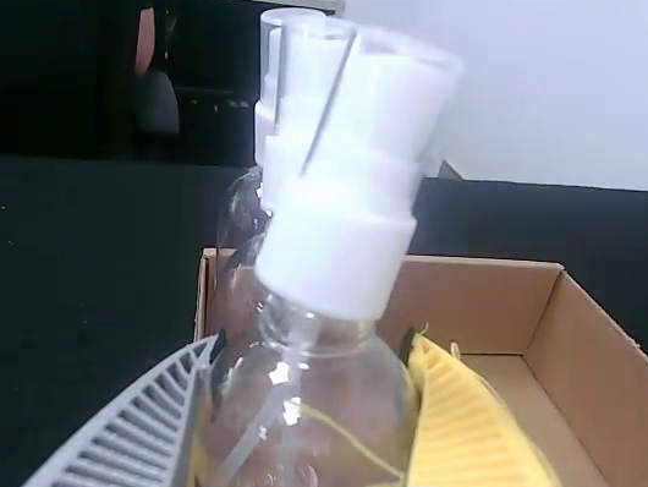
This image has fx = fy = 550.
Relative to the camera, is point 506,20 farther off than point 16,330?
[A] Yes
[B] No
A
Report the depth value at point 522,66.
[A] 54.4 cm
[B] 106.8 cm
B
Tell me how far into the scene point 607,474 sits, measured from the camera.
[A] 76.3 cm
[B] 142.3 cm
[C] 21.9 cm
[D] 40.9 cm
C
